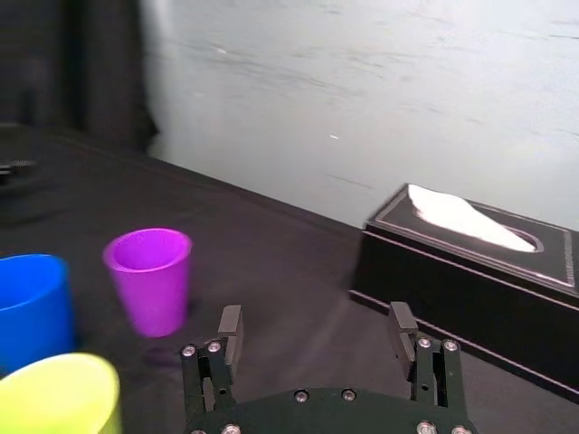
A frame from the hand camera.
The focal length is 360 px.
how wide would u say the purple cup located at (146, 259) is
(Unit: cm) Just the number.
5.9
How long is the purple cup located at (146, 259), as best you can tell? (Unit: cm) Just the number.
9.3
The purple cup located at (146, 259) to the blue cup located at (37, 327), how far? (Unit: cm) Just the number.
10.0
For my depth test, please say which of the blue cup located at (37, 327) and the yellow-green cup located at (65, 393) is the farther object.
blue cup
